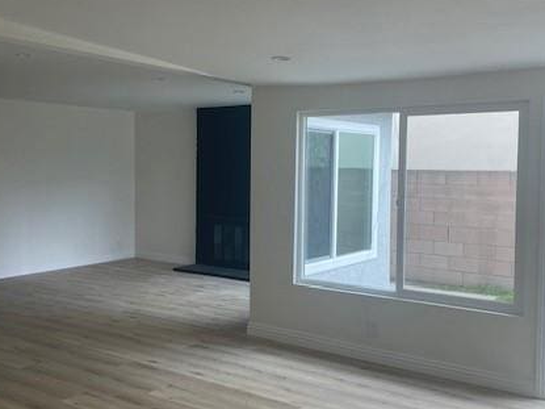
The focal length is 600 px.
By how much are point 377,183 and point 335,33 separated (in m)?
2.04

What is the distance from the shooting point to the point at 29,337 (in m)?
5.15

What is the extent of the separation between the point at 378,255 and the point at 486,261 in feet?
2.76

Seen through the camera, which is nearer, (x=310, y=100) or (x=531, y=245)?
(x=531, y=245)

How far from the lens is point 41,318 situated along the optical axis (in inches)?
226

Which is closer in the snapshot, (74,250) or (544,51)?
(544,51)

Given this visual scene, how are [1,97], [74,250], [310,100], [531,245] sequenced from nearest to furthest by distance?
[531,245], [310,100], [1,97], [74,250]

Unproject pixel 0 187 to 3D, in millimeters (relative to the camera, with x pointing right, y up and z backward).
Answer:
(-3579, 221, -7577)

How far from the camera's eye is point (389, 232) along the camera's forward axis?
4985 mm

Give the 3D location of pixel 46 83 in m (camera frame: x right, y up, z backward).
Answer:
(-2.30, 1.23, -5.86)

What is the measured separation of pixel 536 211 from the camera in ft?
13.9

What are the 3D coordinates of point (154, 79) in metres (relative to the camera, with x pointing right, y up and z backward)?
(-1.11, 1.18, -5.51)

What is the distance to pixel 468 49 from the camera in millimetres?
3565

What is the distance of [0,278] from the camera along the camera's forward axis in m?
7.60

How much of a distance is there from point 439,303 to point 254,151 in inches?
78.8

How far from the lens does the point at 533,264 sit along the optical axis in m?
4.26

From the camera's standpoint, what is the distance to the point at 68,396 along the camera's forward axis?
390cm

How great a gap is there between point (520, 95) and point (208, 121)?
5276 millimetres

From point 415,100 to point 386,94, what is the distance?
0.79 feet

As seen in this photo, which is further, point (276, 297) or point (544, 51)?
point (276, 297)

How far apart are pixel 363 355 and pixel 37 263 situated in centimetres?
513

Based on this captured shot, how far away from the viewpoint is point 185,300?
266 inches

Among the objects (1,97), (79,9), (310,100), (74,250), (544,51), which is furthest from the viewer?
(74,250)
